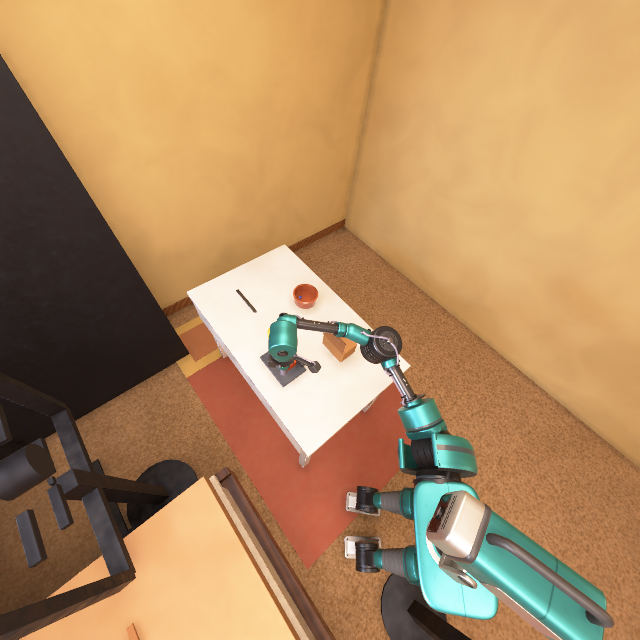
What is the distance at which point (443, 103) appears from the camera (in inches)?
66.89

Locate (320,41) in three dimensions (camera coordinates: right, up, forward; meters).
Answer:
(0.003, 1.503, 1.578)

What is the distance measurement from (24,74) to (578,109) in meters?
2.185

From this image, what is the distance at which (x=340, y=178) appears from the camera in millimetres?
2441

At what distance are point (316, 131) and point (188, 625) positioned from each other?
2.464 meters

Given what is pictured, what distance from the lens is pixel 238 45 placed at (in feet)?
4.432

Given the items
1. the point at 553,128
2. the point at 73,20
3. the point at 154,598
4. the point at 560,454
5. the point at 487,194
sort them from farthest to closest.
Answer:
the point at 560,454, the point at 487,194, the point at 553,128, the point at 73,20, the point at 154,598

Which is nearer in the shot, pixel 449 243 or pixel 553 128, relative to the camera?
pixel 553 128

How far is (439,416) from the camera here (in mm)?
751

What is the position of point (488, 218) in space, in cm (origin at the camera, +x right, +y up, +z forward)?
(105.5, 63.6, 183.1)

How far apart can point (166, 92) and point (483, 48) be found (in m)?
1.527

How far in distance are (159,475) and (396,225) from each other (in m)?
2.388

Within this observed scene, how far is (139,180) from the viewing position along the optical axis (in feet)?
4.809

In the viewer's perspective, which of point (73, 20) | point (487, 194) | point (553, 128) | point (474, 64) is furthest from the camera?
point (487, 194)

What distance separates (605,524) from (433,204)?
7.273 ft

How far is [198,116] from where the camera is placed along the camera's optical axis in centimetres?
144.2

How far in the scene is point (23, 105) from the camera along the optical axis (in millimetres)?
790

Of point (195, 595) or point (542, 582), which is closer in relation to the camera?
point (542, 582)

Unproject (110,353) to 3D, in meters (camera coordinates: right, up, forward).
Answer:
(-1.134, -0.181, 1.582)

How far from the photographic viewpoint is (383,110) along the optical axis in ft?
6.582

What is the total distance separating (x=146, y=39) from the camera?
44.99 inches

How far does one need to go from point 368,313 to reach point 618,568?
203.1cm

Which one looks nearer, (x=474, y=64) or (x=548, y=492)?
(x=474, y=64)
